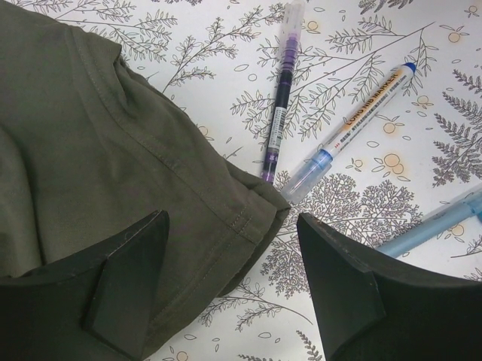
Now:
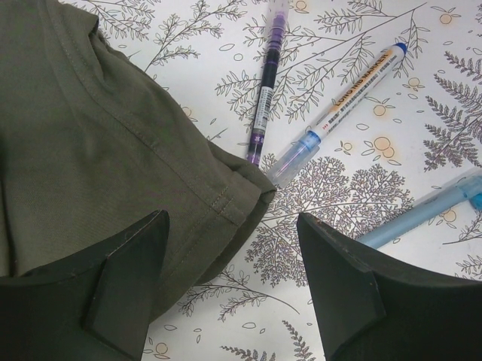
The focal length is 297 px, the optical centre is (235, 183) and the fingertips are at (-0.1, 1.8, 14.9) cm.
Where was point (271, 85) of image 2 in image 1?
[285, 105]
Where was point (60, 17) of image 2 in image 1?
[87, 47]
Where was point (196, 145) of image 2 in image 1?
[215, 167]
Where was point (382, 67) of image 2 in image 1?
[392, 87]
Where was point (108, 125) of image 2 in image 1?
[132, 149]
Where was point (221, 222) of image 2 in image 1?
[240, 242]
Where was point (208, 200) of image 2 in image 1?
[228, 220]
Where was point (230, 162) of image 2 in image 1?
[246, 181]
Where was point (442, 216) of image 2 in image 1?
[450, 231]
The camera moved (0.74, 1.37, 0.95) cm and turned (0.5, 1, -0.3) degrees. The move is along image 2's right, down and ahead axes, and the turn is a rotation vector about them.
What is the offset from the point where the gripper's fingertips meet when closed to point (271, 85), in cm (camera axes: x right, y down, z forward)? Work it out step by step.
In image 1: (285, 105)
Lens distortion: small
With the camera's turn undone = (285, 105) rotated by (-0.5, -1, 0.3) degrees = (280, 108)
Shift in y = 108 - 85 = 23 px
Pixels from centre = 108 - 183 = -75 px
Depth = (focal length * move down - pixels from centre * move ahead) / shift = (297 * 1.37 - (-75) * 0.95) / 23 = (406.89 - (-71.25)) / 23 = 478.14 / 23 = 20.8 cm
Right of the camera = (x - centre x) * depth / focal length = (271 - 235) * 20.8 / 297 = 2.5 cm
Down from the camera = (y - centre y) * depth / focal length = (85 - 183) * 20.8 / 297 = -6.9 cm
From the fingertips = (right, down, depth) - fingertips = (2.5, -6.9, 20.8) - (-0.1, 1.8, 14.9) = (2.6, -8.7, 5.9) cm
Between the fingers? no
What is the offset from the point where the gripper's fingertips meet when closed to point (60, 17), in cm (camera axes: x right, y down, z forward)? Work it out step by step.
In image 1: (87, 47)
Lens distortion: small
With the camera's turn undone = (87, 47) rotated by (-0.5, -1, 0.3) degrees = (82, 48)
Shift in y = 48 - 17 = 31 px
Pixels from centre = 48 - 183 = -135 px
Depth = (focal length * move down - pixels from centre * move ahead) / shift = (297 * 1.37 - (-135) * 0.95) / 31 = (406.89 - (-128.25)) / 31 = 535.14 / 31 = 17.3 cm
Right of the camera: about -10.3 cm
Down from the camera: about -9.8 cm
From the fingertips = (right, down, depth) - fingertips = (-10.3, -9.8, 17.3) - (-0.1, 1.8, 14.9) = (-10.2, -11.6, 2.4) cm
Between the fingers? no
